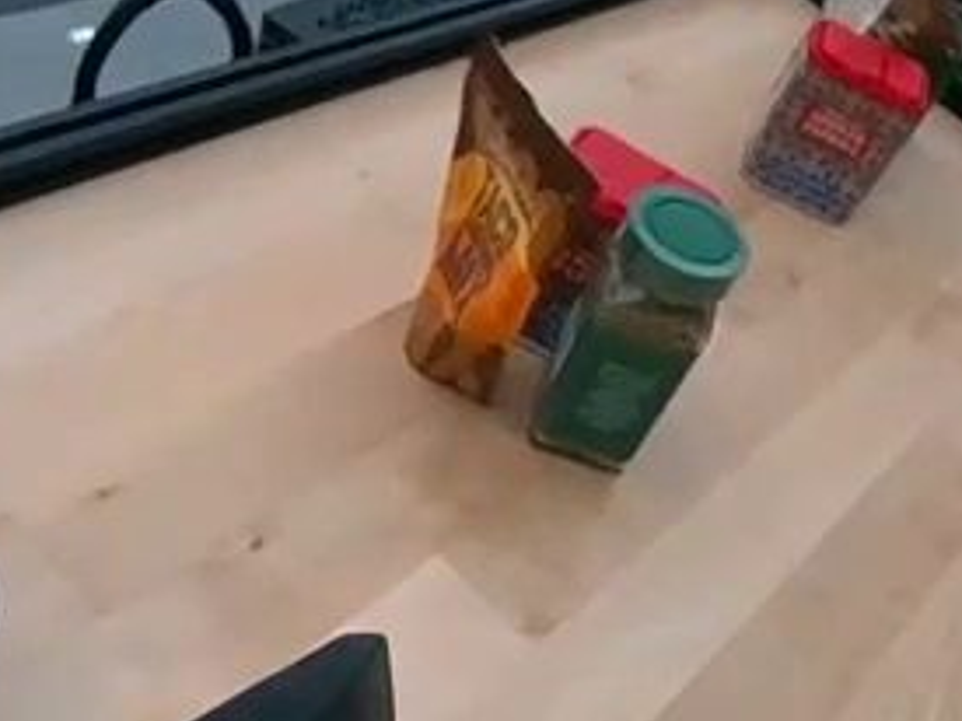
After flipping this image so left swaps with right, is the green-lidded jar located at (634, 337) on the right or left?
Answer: Left
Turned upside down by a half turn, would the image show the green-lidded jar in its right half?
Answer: No
